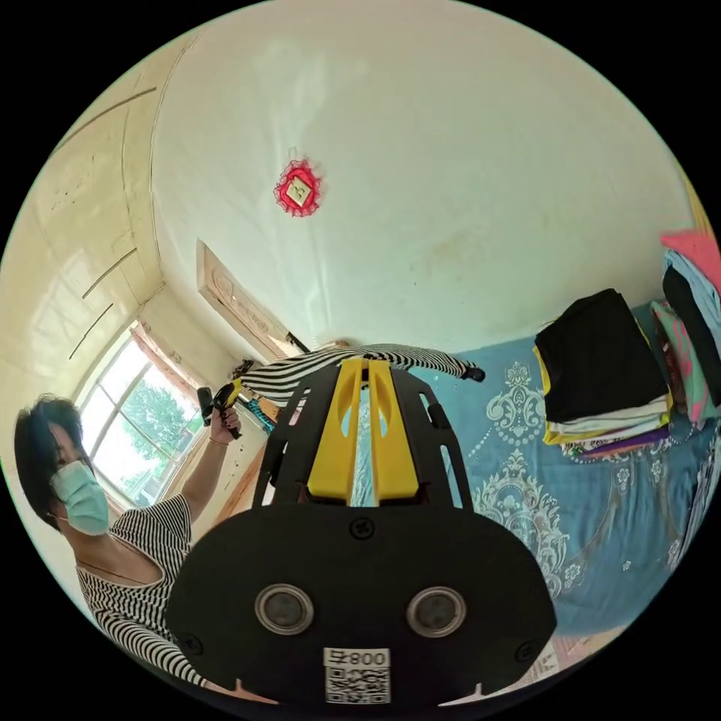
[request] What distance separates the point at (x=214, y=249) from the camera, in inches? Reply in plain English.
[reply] The range from the camera to the point at (x=214, y=249) is 45.9 in.
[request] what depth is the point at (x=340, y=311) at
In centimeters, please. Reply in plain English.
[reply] The estimated depth of the point at (x=340, y=311) from the camera is 109.2 cm.
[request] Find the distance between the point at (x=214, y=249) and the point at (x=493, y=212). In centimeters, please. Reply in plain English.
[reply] distance from the point at (x=214, y=249) to the point at (x=493, y=212) is roughly 165.8 cm
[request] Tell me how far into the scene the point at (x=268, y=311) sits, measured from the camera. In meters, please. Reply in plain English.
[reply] From where the picture was taken, the point at (x=268, y=311) is about 1.455 m away.
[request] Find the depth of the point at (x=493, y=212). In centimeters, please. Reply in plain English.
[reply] The point at (x=493, y=212) sits 43.6 cm from the camera.
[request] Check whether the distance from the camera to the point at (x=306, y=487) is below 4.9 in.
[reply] yes
